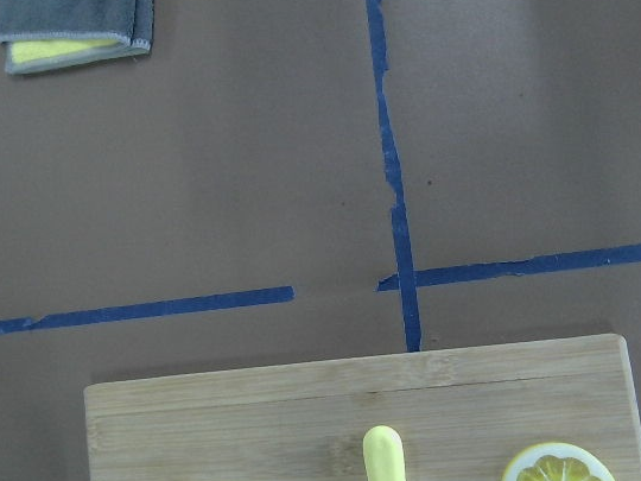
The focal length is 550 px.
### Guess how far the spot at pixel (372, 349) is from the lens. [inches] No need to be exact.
13 in.

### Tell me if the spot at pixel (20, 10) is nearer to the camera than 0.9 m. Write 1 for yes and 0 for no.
1

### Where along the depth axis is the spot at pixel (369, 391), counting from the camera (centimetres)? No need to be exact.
The spot at pixel (369, 391) sits about 32 cm away.

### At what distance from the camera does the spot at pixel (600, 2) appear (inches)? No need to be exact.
That's 13 in.

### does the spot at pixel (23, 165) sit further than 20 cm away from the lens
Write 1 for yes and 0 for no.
1

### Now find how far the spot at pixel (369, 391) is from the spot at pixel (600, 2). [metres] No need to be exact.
Somewhere around 0.26 m.

